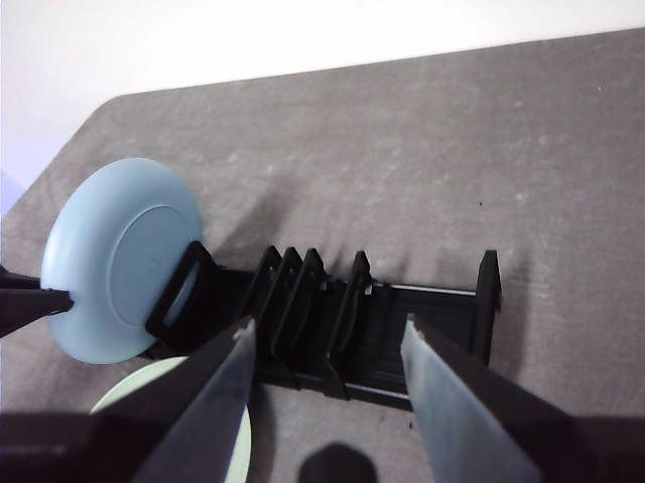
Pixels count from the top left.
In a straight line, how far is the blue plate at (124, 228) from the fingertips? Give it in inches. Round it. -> 12 inches
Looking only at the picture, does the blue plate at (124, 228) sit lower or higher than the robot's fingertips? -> higher
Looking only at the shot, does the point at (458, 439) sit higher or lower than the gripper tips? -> lower
